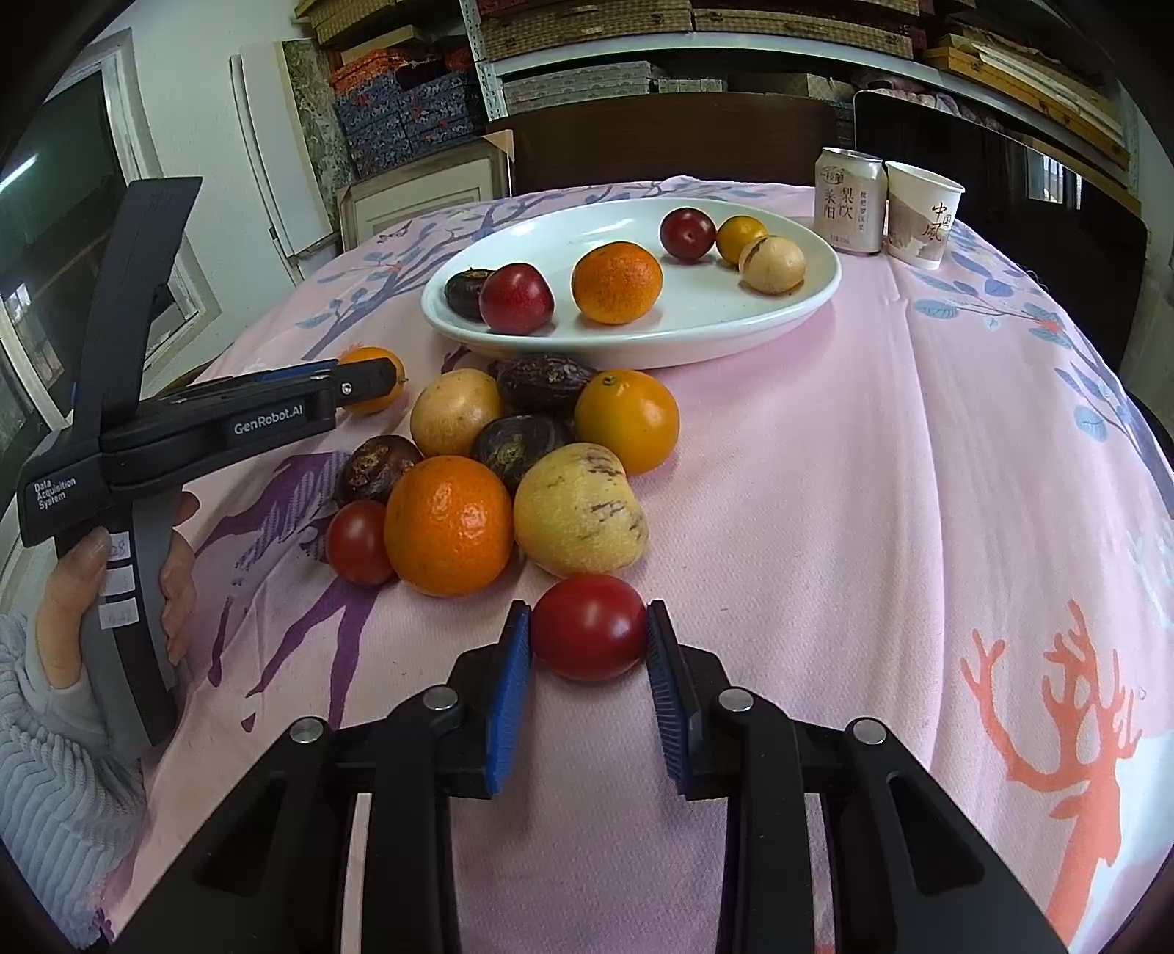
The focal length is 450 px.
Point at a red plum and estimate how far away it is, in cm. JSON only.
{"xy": [588, 627], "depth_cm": 10.8}
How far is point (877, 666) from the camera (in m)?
0.105
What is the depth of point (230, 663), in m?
0.139
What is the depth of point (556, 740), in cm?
11.3
